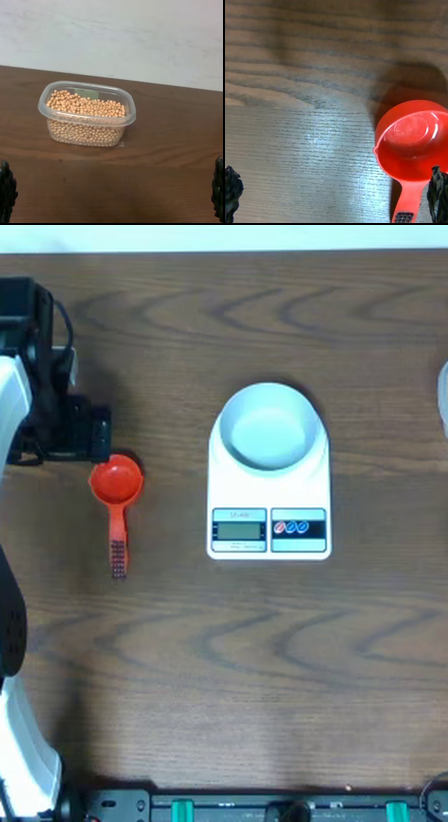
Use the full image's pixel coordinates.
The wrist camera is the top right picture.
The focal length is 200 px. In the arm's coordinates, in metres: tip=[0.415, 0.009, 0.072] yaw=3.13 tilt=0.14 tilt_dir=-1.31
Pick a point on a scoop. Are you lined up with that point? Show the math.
Scoop: at (420, 144)
Going straight down, the gripper lands at: (338, 121)
Gap right in the image ≈ 0.070 m
Gap up in the image ≈ -0.017 m
Image right, in the arm's axes = (cos(yaw), sin(yaw)) = (cos(3.13), sin(3.13)) = (-1.000, 0.012)
Image up, in the arm's axes = (-sin(yaw), cos(yaw)) = (-0.012, -1.000)
Move = gap right × image right + gap up × image up = 0.070 × (-1.000, 0.012) + (-0.017) × (-0.012, -1.000) = (-0.070, 0.018) m
Target = tip + move = (0.415, 0.009) + (-0.070, 0.018) = (0.345, 0.027) m
Length of the move = √((-0.070)² + 0.018²) = 0.072 m
Lined up (within 0.02 m)? 0.072 ≥ 0.02, so no
